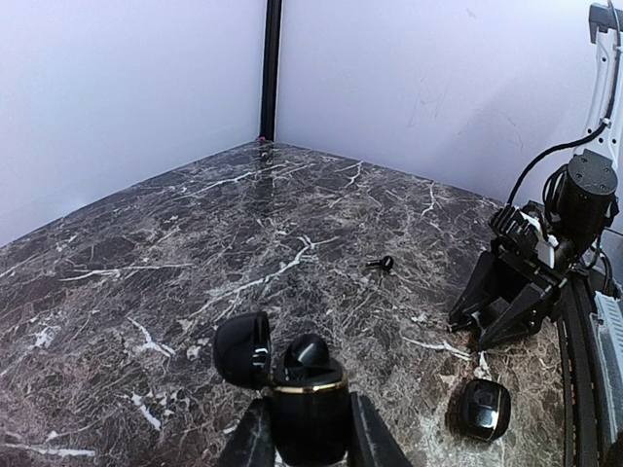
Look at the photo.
the marble at column 118, row 294 lateral side: Left.
TCP to the marble at column 118, row 294 along tool axis: 20 centimetres.
